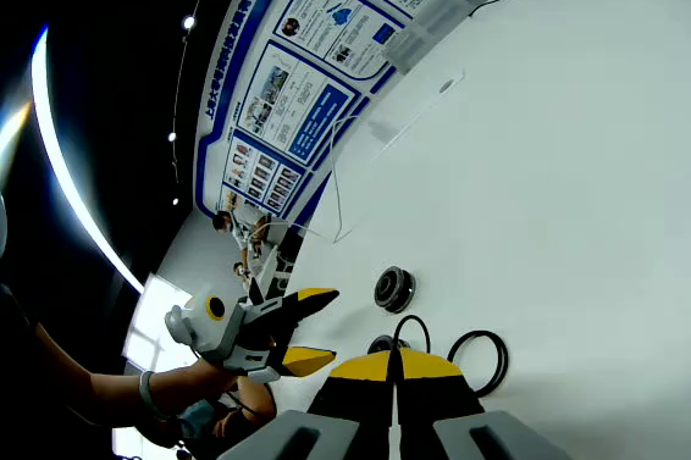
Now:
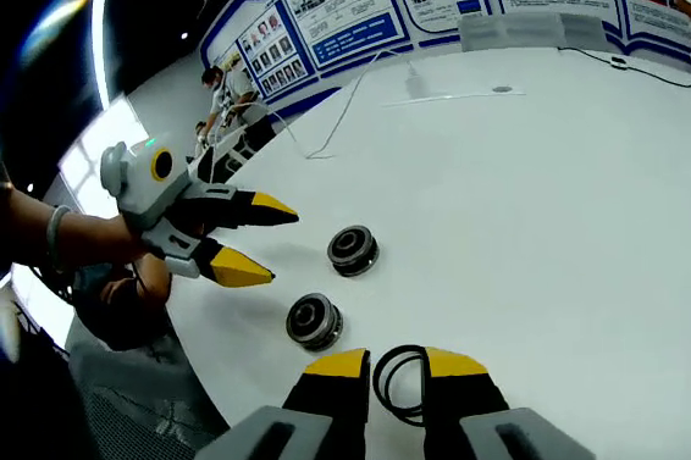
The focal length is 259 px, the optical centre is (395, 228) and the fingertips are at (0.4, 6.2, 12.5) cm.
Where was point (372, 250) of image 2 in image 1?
[407, 280]
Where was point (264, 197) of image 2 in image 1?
[306, 291]
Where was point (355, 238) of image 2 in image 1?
[389, 278]
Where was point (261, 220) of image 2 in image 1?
[312, 309]
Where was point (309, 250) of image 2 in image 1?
[362, 310]
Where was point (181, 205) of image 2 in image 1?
[245, 330]
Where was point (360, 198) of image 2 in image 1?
[387, 246]
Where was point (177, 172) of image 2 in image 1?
[231, 308]
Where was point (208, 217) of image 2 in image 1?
[272, 329]
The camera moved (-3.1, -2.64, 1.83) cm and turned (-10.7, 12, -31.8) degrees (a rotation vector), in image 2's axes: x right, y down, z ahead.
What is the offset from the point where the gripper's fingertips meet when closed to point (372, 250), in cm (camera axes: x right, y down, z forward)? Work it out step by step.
In image 1: (407, 280)
Lens distortion: small
With the camera's turn undone = (407, 280) rotated by (10.7, -12, 31.8) degrees = (339, 217)
Disparity in x = 339 - 372 = -33 px
Pixels from centre = 339 - 395 = -56 px
Depth = (focal length * move right - pixels from centre * move ahead) / disparity = (259 * (-3.1) - (-56) * 1.83) / (-33) = (-802.9 - (-102.48)) / (-33) = -700.42 / (-33) = 21.2 cm
Right of the camera = (x - centre x) * depth / focal length = (372 - 395) * 21.2 / 259 = -1.9 cm
Down from the camera = (y - centre y) * depth / focal length = (250 - 228) * 21.2 / 259 = 1.8 cm
From the fingertips = (right, down, depth) - fingertips = (-1.9, 1.8, 21.2) - (0.4, 6.2, 12.5) = (-2.3, -4.4, 8.7) cm
Between the fingers? no
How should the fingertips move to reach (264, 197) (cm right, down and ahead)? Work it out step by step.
In image 1: (306, 291)
Lens distortion: too large to triangulate
Estimated depth ~ 21.9 cm
Right of the camera ~ -12.3 cm
Down from the camera ~ -2.9 cm
From the fingertips = (right, down, depth) - fingertips = (-12.3, -2.9, 21.9) - (0.4, 6.2, 12.5) = (-12.7, -9.1, 9.4) cm
Between the fingers? no
